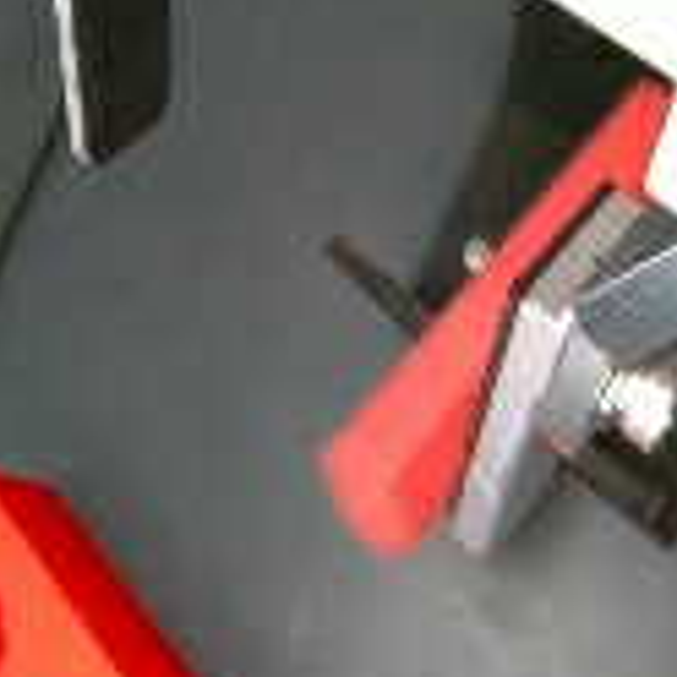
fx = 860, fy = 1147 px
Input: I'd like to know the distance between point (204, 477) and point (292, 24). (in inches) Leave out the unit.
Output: 6.3
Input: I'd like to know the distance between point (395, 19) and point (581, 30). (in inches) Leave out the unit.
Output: 3.6
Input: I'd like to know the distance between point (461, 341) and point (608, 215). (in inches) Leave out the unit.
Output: 5.4
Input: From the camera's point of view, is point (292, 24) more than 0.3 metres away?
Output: Yep
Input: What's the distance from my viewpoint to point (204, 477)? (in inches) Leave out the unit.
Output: 15.0
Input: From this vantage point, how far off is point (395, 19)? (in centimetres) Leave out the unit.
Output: 38.4
